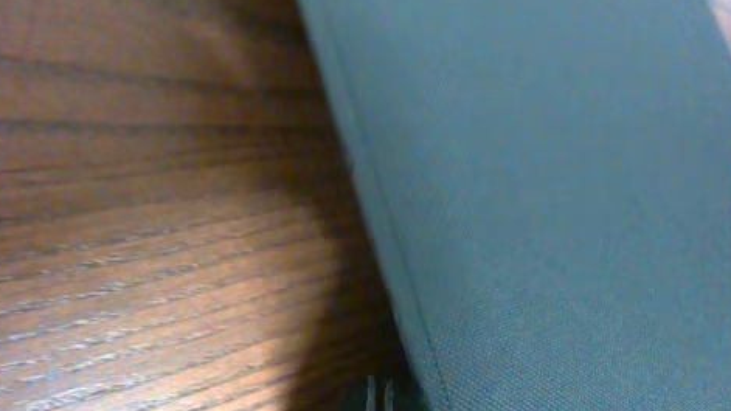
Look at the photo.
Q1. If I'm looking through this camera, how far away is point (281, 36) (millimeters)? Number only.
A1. 150

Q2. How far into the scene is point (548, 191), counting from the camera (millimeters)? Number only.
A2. 150

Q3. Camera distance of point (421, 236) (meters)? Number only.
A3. 0.132

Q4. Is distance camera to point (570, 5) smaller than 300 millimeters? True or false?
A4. True

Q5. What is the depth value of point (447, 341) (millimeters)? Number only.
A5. 127

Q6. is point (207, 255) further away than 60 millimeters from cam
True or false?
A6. True

